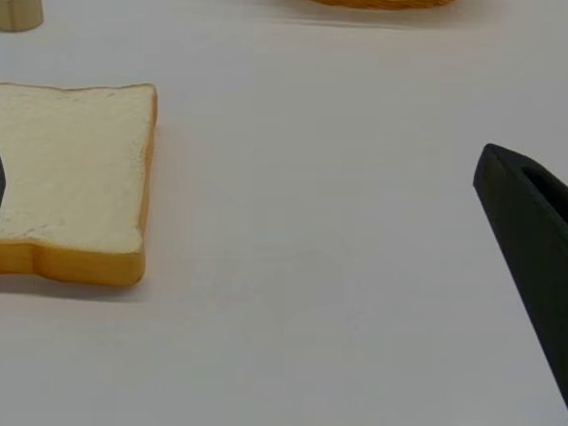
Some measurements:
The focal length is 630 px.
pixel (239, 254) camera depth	25.0 cm
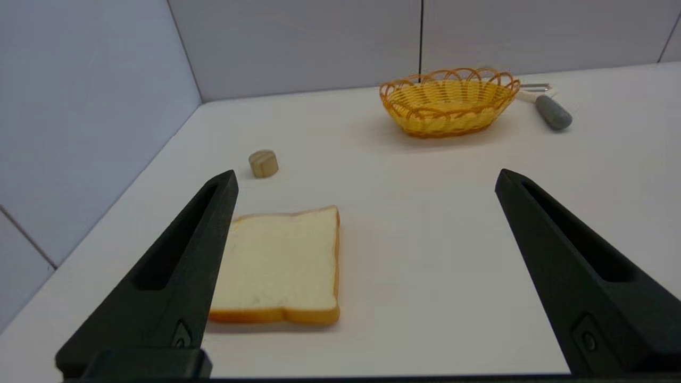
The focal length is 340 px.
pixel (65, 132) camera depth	34.3 cm
